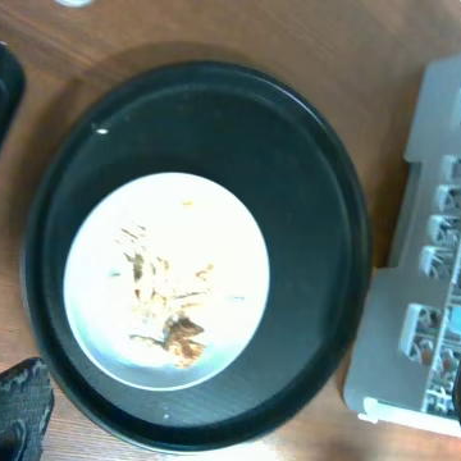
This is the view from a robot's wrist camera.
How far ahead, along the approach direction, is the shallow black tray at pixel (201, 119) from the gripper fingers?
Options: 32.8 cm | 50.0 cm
32.8 cm
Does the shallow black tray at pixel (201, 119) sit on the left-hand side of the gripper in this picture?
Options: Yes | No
Yes
